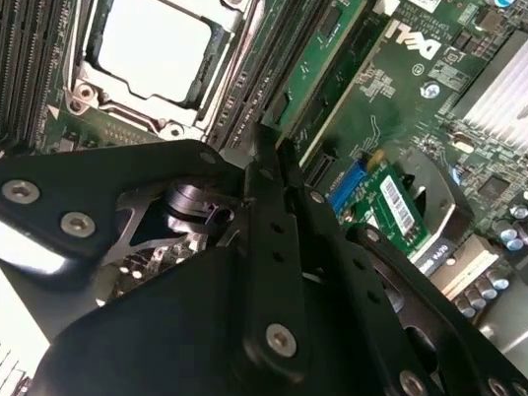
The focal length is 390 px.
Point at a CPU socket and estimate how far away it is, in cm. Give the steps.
Location: (169, 19)
Edges: (81, 21), (246, 54)
Span in pixels = √((246 − 81)² + (54 − 21)²) = 168 px
Physical span ≈ 7.4 cm
Depth = focal length × physical span ÷ span in pixels = 390 × 7.4 ÷ 168 = 17.2 cm
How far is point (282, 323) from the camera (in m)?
0.068
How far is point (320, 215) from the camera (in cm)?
12.1
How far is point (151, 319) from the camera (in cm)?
6.7
